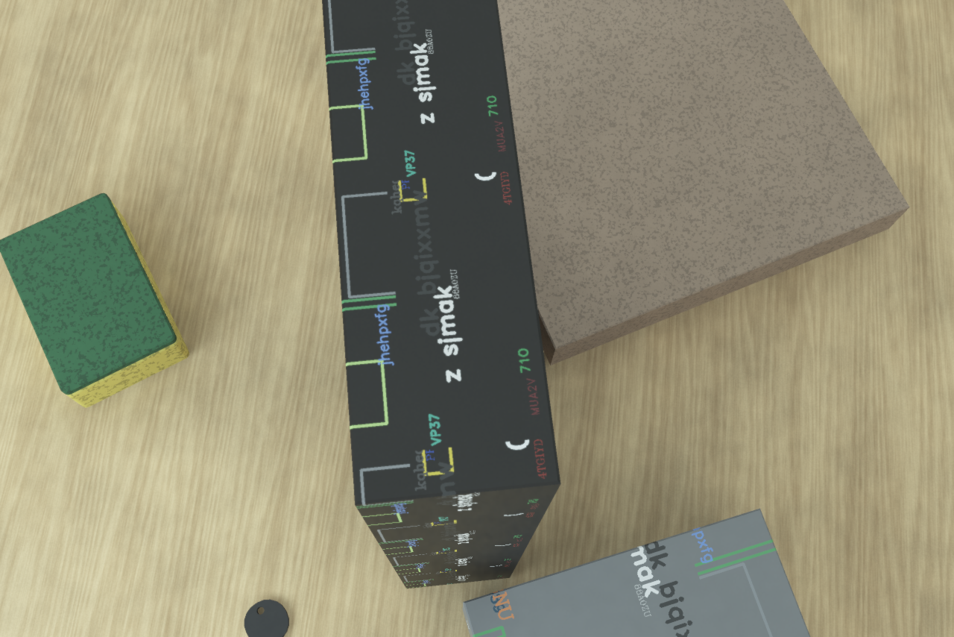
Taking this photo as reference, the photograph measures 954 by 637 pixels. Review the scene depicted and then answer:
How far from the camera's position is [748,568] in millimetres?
497

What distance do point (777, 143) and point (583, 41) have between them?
0.134 m

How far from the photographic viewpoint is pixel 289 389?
58.8 cm

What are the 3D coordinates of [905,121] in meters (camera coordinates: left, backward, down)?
(-0.274, -0.652, -0.126)

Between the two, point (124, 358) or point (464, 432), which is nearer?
point (464, 432)

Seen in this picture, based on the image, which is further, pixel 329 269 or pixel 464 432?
pixel 329 269

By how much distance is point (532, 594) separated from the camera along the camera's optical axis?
0.491 m

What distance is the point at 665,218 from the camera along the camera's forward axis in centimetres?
59.1

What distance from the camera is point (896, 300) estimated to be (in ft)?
2.009

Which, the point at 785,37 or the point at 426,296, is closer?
the point at 426,296

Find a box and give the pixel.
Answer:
(676, 157)

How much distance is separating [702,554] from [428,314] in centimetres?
26.6

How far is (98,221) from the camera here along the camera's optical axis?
22.90 inches

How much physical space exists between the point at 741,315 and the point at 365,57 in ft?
1.163

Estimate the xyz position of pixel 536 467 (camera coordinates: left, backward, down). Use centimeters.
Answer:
(-1.6, -27.9, 4.1)

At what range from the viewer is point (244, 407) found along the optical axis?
22.98 inches

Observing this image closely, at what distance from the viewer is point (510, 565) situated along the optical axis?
0.485m

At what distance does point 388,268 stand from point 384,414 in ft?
0.143
